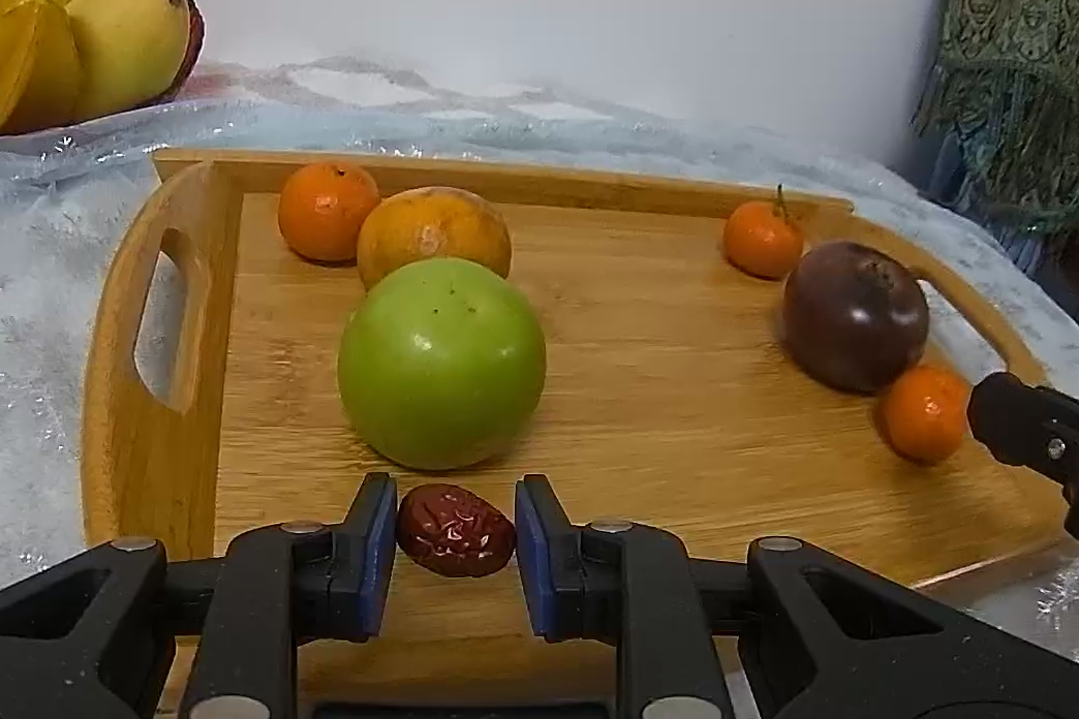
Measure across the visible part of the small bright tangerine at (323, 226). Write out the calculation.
Actual size ≈ 4.0 cm
Edge pixels: (315, 263), (337, 164)
Size in pixels = sqrt((337 - 315)^2 + (263 - 164)^2) = 101 px
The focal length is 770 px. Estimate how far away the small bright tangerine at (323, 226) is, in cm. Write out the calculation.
Depth = focal length * actual size / size in pixels = 770 * 4.0 / 101 = 30.5 cm
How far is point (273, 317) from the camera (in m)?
0.272
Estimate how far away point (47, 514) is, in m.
0.192
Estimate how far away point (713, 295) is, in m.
0.334
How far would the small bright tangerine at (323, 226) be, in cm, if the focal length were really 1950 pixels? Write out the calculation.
Depth = focal length * actual size / size in pixels = 1950 * 4.0 / 101 = 77.2 cm
